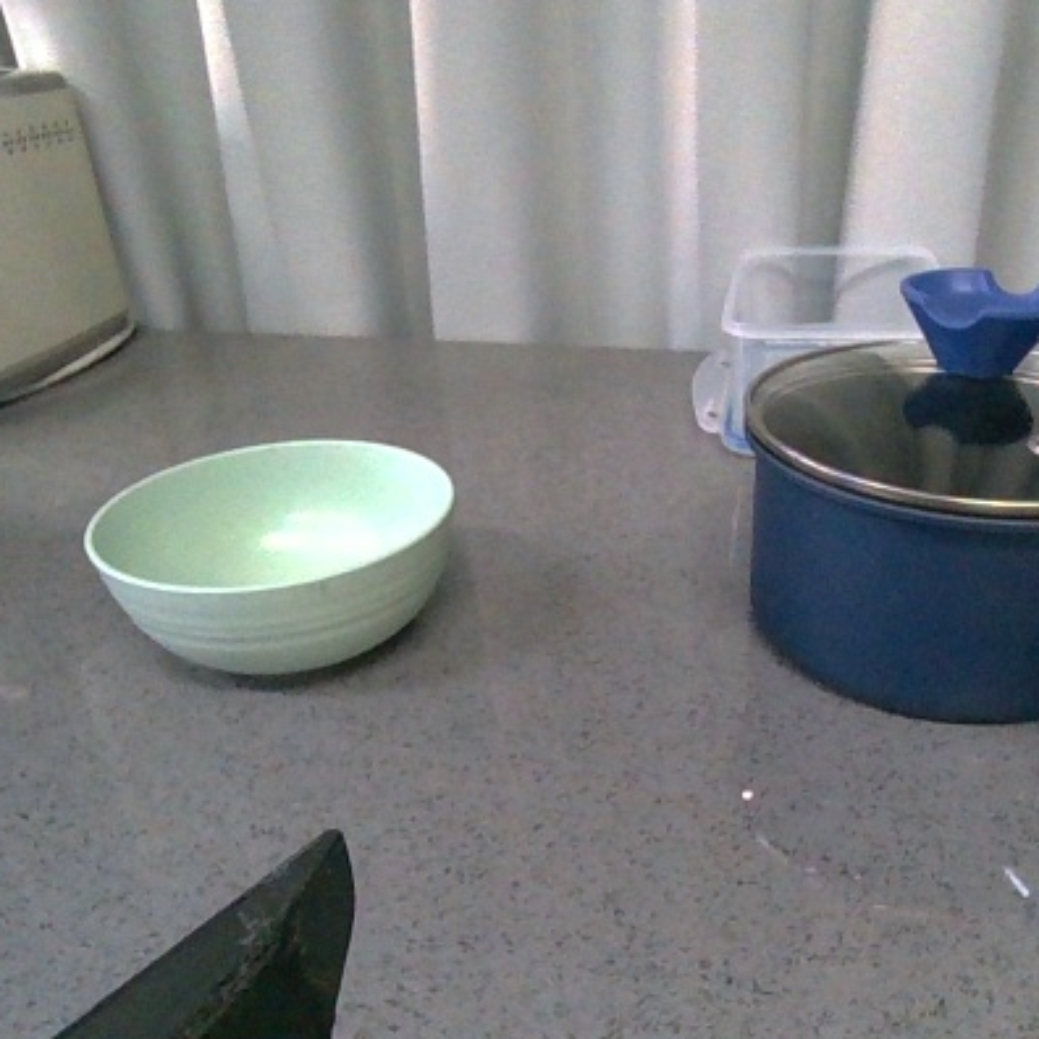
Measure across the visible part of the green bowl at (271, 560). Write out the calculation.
True span ≈ 12.6 cm
Opposite edges: (90, 557), (444, 557)
Apparent span = 444 − 90 = 354 px
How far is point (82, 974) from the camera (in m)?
0.282
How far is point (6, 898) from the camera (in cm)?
30.6
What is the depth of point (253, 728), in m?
0.378
